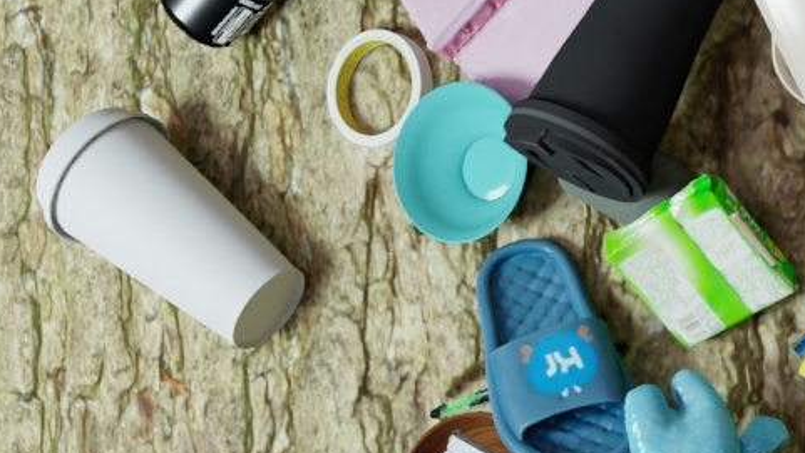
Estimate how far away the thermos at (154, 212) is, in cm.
129.5
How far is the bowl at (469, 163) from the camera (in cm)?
118.0
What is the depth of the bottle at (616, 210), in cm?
110.2
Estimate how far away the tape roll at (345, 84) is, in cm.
124.2
